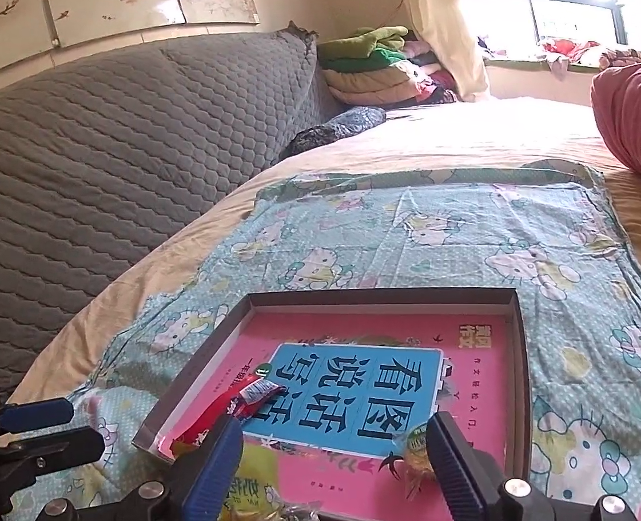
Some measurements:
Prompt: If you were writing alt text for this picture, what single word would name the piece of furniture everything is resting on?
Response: Bed

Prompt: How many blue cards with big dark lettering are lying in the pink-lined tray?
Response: Just one

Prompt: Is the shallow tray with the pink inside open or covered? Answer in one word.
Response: Open

Prompt: How far off is the grey quilted headboard at 84,168 from whoever took this picture? Answer in a sentence.
Response: The range from the camera to the grey quilted headboard at 84,168 is 64.7cm.

